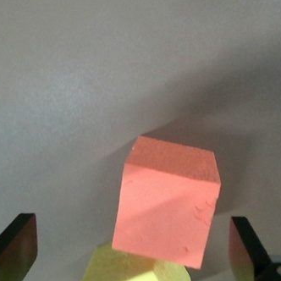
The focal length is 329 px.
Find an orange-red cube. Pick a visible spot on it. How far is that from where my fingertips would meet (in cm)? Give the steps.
Where the fingertips would meet: at (133, 233), depth ≈ 16.4 cm
Orange-red cube: at (163, 213), depth ≈ 20.5 cm
Forward = object depth − fingertip depth = 20.5 − 16.4 = 4.1 cm
Right of the fingertips ≈ 1.6 cm
Down from the fingertips ≈ 0.2 cm
Straight-line distance = √(forward² + right² + down²) = √(4.1² + 1.6² + 0.2²) = 4.4 cm
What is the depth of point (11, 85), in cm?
25.8
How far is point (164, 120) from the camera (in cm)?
25.2
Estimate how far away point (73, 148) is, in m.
0.265
